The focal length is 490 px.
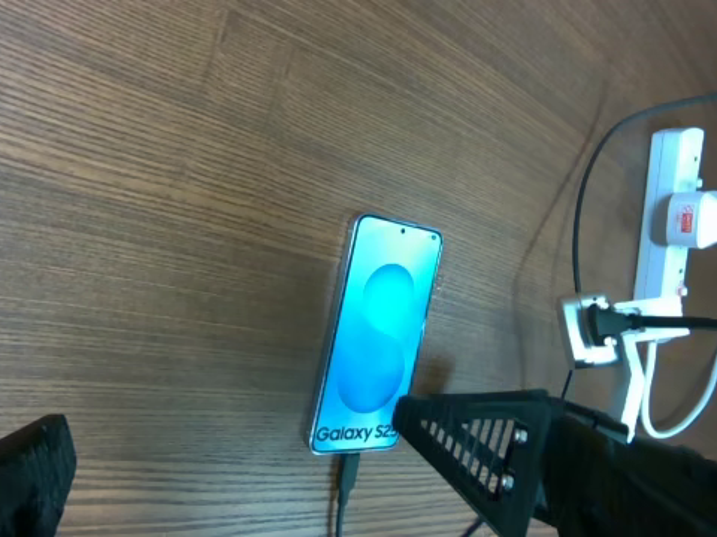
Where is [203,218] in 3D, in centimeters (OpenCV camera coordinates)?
(-7.5, -2.4, 23.0)

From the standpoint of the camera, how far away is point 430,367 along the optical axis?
0.343m

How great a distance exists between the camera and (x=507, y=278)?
0.377 m

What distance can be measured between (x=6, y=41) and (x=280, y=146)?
0.123m

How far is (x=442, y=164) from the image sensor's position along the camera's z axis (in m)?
0.320

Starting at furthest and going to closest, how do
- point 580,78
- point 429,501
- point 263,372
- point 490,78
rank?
point 580,78, point 429,501, point 490,78, point 263,372

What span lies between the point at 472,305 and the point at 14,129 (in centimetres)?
29.4

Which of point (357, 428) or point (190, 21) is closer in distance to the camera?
point (190, 21)

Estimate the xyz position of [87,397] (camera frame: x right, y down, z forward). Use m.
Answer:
(-0.124, 0.059, 0.209)

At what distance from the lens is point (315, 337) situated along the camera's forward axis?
28.1cm

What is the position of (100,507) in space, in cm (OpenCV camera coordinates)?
(-12.4, 11.6, 22.1)

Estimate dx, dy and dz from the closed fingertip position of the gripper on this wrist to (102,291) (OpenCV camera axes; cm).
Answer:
(-10.5, -2.4, 11.2)

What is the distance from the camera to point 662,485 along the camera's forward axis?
7.0 cm

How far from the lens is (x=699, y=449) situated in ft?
2.240

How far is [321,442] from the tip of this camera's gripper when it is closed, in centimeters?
20.4

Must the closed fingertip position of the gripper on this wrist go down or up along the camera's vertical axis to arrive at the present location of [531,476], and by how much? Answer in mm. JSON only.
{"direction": "down", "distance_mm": 56}

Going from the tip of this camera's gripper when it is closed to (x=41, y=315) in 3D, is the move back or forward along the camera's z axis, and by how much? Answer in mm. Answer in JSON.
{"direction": "forward", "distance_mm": 98}

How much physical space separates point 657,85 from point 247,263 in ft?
1.408

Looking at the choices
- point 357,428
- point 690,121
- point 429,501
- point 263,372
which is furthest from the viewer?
point 690,121

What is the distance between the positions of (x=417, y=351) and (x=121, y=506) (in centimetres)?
19.1

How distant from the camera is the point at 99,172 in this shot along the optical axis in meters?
0.199

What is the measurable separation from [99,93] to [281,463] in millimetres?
217

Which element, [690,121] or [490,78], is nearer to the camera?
[490,78]

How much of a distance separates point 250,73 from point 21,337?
0.159 metres

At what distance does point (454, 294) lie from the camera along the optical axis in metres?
0.346

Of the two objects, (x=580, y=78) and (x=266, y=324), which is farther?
(x=580, y=78)

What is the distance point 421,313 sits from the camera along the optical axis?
31.5cm
